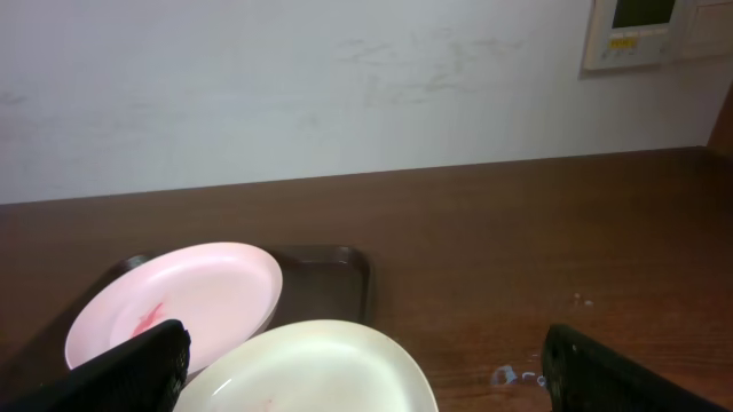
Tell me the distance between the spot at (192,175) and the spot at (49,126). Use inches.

approximately 8.9 inches

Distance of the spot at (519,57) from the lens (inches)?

approximately 21.8 inches

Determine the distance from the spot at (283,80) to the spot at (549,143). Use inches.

approximately 17.5 inches

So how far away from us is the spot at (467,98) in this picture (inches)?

approximately 22.9 inches

